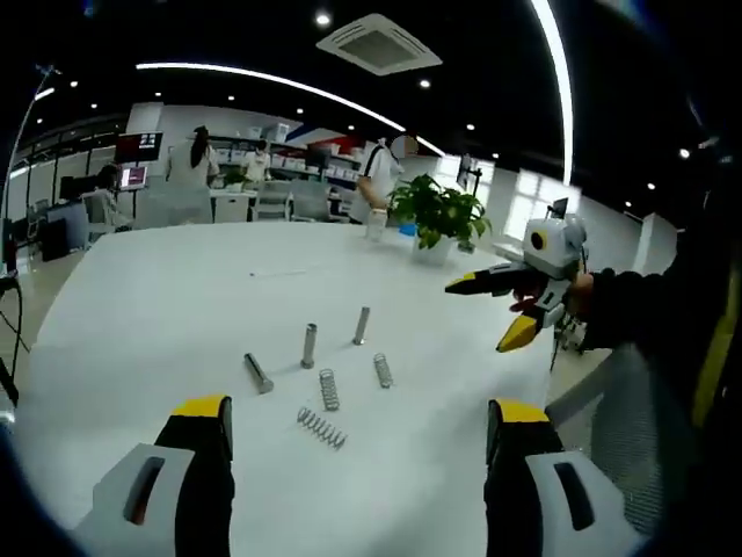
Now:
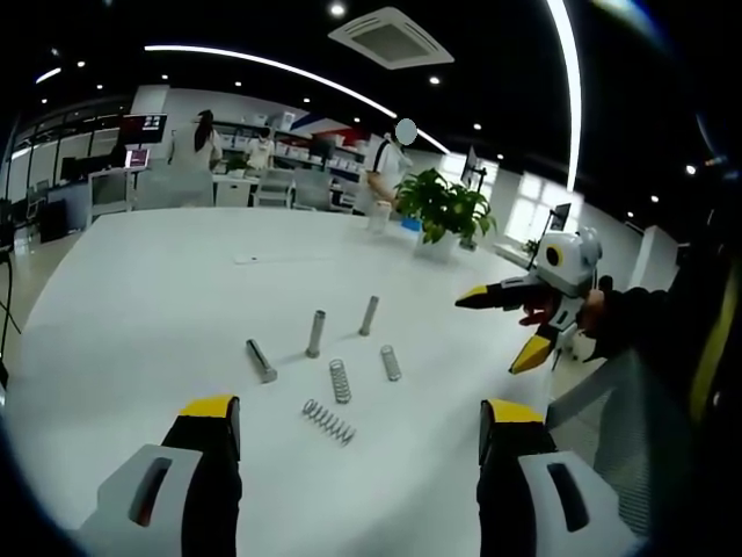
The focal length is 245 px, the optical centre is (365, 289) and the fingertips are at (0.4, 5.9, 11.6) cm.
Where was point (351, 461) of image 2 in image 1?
[344, 466]
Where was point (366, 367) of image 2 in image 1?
[359, 375]
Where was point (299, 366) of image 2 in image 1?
[295, 376]
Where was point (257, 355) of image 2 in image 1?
[255, 368]
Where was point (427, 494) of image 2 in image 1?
[421, 497]
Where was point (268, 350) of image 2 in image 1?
[264, 362]
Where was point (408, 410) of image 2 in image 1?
[401, 415]
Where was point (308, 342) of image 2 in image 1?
[303, 354]
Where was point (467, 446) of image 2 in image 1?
[461, 448]
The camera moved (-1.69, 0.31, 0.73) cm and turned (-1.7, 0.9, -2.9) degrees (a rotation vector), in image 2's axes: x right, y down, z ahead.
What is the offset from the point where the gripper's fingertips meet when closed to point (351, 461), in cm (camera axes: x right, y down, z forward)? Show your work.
Match in image 1: (344, 466)
Lens distortion: too large to triangulate
Depth by eye ~ 16.5 cm
Right of the camera ~ -1.1 cm
Down from the camera ~ 14.1 cm
From the fingertips = (right, down, depth) - fingertips = (-1.1, 14.1, 16.5) - (0.4, 5.9, 11.6) = (-1.5, 8.2, 4.9) cm
Between the fingers? no
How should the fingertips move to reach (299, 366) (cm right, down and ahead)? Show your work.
Match in image 1: (295, 376)
Lens distortion: too large to triangulate
Depth by eye ~ 25.3 cm
Right of the camera ~ -7.2 cm
Down from the camera ~ 8.4 cm
From the fingertips = (right, down, depth) - fingertips = (-7.2, 8.4, 25.3) - (0.4, 5.9, 11.6) = (-7.6, 2.5, 13.7) cm
Between the fingers? no
